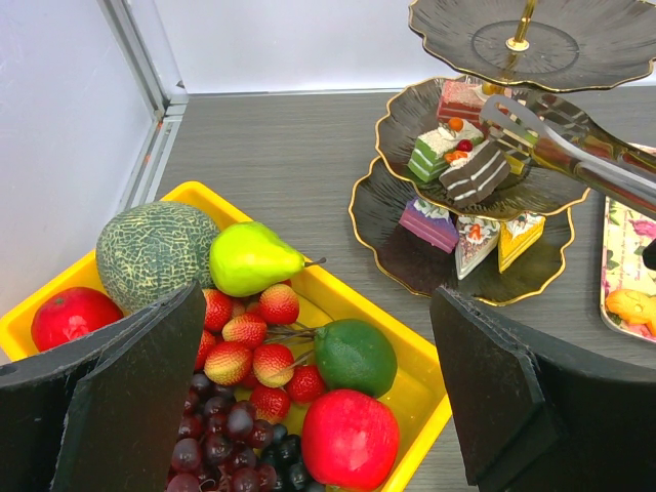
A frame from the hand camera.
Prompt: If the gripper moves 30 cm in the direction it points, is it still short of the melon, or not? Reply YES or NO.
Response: NO

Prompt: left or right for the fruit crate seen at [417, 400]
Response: right

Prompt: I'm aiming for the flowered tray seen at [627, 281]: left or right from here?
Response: right

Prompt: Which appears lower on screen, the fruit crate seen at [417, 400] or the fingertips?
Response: the fruit crate seen at [417, 400]

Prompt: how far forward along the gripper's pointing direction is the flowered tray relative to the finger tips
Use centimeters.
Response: 17

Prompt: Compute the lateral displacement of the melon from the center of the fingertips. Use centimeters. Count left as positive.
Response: 15

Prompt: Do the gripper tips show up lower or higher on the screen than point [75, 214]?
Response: lower

